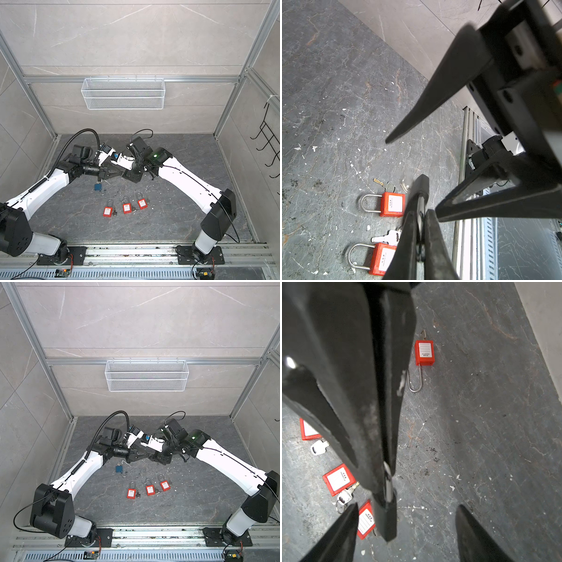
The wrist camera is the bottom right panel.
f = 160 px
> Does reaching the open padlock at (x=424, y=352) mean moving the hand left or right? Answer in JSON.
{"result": "right"}
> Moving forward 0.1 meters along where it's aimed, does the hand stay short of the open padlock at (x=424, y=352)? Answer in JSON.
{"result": true}
